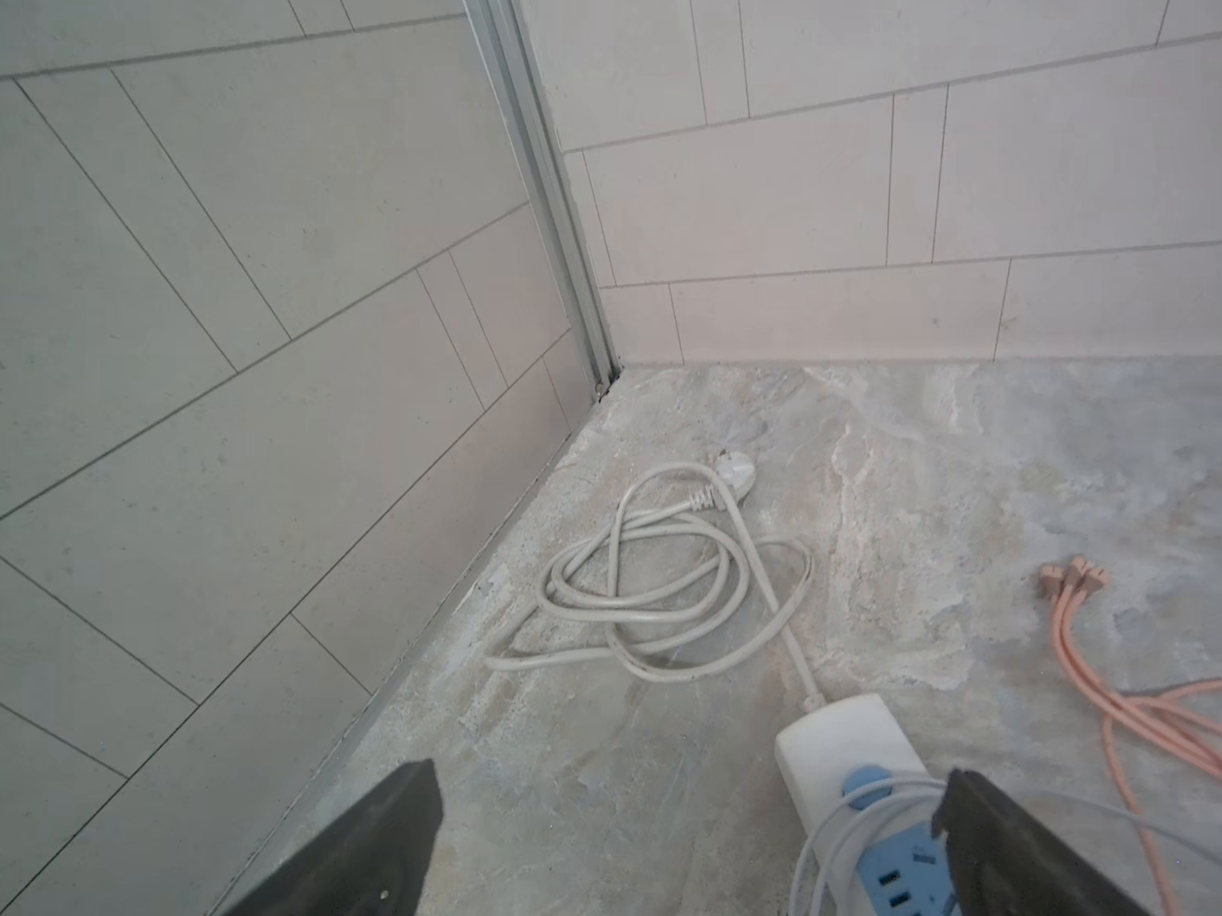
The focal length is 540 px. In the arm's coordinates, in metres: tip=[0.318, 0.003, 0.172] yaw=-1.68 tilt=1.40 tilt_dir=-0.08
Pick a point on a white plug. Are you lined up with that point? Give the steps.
White plug: at (732, 468)
Spot straight below the gripper: below the image
Offset right in the image ≈ 0.012 m
Offset up in the image ≈ 0.268 m
Image right, in the arm's axes = (cos(yaw), sin(yaw)) = (cos(-1.68), sin(-1.68)) = (-0.109, -0.994)
Image up, in the arm's axes = (-sin(yaw), cos(yaw)) = (0.994, -0.109)
Move = offset right × image right + offset up × image up = 0.012 × (-0.109, -0.994) + 0.268 × (0.994, -0.109) = (0.265, -0.041) m
Goal = tip + move = (0.318, 0.003) + (0.265, -0.041) = (0.583, -0.038) m
Length of the move = √(0.265² + (-0.041)²) = 0.268 m
Lined up (within 0.02 m)? 0.268 ≥ 0.02, so no
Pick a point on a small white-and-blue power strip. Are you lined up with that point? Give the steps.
Small white-and-blue power strip: at (846, 743)
Spot straight below the gripper: below the image
Offset right in the image ≈ 0.046 m
Offset up in the image ≈ 0.073 m
Image right, in the arm's axes = (cos(yaw), sin(yaw)) = (cos(-1.68), sin(-1.68)) = (-0.109, -0.994)
Image up, in the arm's axes = (-sin(yaw), cos(yaw)) = (0.994, -0.109)
Move = offset right × image right + offset up × image up = 0.046 × (-0.109, -0.994) + 0.073 × (0.994, -0.109) = (0.068, -0.054) m
Goal = tip + move = (0.318, 0.003) + (0.068, -0.054) = (0.386, -0.051) m
Length of the move = √(0.068² + (-0.054)²) = 0.087 m
Lined up (within 0.02 m)? 0.087 ≥ 0.02, so no
